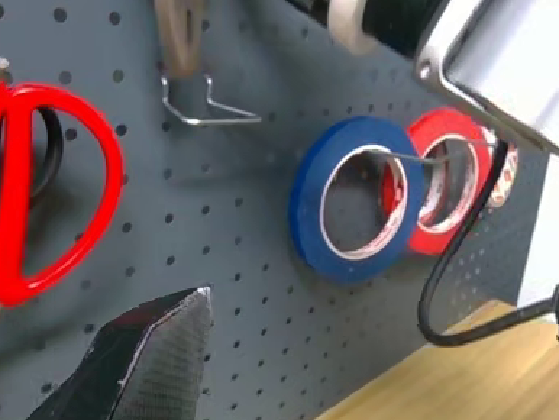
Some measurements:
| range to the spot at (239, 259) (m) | 0.339 |
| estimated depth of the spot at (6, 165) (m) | 0.194 |
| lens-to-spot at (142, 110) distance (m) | 0.269 |
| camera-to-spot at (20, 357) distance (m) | 0.258 |
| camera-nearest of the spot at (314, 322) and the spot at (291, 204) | spot at (291, 204) |
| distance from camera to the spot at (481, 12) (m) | 0.194 |
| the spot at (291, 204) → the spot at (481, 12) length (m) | 0.179 |
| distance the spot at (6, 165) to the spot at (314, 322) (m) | 0.264 |
